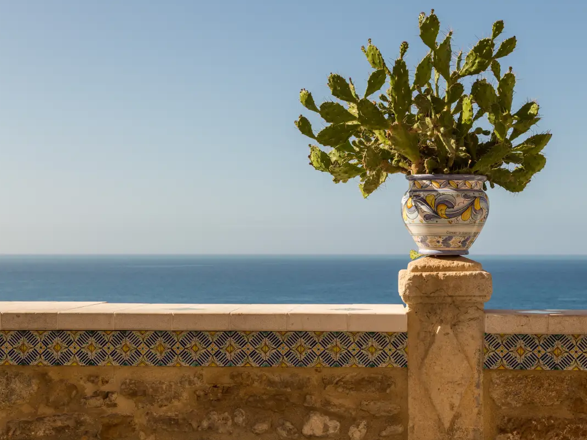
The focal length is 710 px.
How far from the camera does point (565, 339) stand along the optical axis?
142 inches

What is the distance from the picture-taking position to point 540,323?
3603 mm

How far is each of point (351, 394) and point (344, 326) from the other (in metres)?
0.37

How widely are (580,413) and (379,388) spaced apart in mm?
1038

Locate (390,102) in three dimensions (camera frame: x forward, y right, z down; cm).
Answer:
(390, 53, -65)

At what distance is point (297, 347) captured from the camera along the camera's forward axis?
3686 millimetres

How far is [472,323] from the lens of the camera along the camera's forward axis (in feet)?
11.9

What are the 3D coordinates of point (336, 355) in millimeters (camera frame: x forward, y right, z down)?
(3675, 222, 700)

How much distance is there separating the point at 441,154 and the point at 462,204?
326 mm

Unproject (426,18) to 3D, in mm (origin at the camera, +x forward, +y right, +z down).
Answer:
(3859, 722, -1094)

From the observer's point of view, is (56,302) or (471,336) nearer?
(471,336)

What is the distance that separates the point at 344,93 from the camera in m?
3.96

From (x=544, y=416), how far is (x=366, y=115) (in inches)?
71.5

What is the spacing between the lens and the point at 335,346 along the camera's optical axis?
12.1 ft

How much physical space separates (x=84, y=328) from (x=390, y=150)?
1913 mm

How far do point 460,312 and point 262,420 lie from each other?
1.17m

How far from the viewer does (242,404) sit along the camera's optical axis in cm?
374

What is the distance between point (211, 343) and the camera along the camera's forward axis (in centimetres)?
370

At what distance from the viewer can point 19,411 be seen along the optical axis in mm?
3804
